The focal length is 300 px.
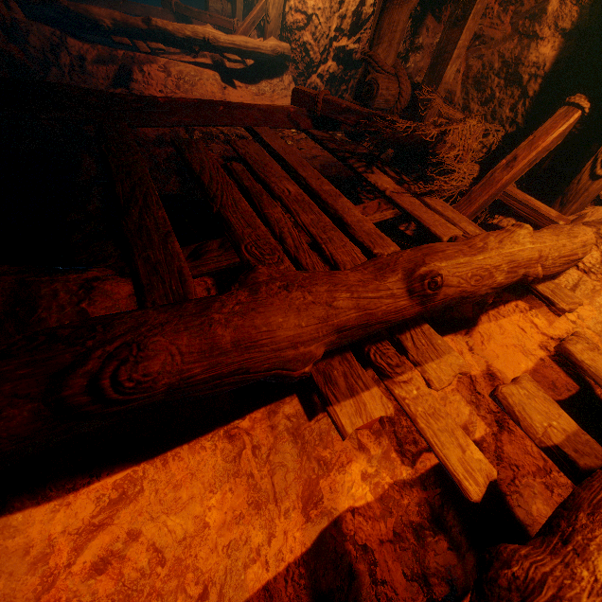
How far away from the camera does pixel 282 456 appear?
1.36m

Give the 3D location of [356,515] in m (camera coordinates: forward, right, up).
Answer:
(1.38, 0.25, -0.98)

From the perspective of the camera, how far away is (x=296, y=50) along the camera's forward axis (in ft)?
19.2

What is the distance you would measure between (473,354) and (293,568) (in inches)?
60.3

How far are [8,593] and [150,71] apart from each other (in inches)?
246

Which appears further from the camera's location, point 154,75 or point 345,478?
point 154,75

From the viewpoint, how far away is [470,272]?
4.95ft

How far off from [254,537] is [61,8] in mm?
6707

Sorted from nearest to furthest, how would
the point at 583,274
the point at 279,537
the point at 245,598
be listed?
the point at 245,598 → the point at 279,537 → the point at 583,274

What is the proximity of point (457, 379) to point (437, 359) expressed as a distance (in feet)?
1.78

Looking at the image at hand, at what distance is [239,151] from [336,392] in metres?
2.28

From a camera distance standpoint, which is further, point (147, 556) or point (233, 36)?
point (233, 36)

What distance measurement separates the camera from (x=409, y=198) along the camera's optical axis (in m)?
2.62

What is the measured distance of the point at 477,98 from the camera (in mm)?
3419

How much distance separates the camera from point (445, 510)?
57.3 inches

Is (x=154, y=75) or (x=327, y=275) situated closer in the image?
(x=327, y=275)

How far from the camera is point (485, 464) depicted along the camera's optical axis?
1111 millimetres

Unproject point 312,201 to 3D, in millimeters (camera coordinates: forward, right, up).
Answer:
(2352, 91, 774)

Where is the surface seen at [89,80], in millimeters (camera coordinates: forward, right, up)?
(4509, -3150, 3272)

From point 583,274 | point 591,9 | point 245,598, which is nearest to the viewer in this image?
point 245,598

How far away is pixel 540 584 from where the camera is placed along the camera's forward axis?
0.70 metres

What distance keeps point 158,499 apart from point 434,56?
14.8 ft

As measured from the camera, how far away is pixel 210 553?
1109mm
